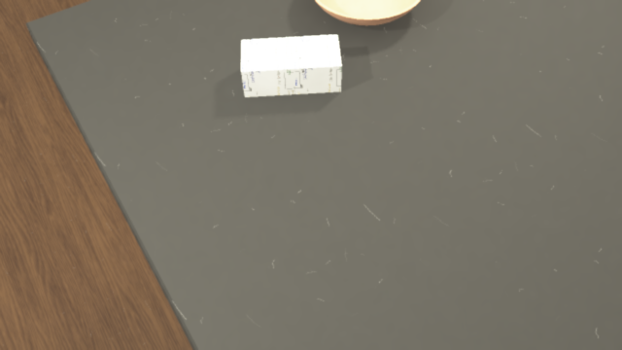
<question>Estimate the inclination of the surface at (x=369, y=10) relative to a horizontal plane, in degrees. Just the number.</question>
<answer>0</answer>
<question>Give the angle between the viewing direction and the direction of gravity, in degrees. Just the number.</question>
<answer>38</answer>
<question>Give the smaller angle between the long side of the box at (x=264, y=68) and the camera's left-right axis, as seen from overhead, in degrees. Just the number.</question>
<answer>3</answer>
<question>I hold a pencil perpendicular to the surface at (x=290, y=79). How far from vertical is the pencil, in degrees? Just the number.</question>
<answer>90</answer>
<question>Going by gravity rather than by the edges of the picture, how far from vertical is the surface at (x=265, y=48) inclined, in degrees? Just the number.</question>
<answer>90</answer>
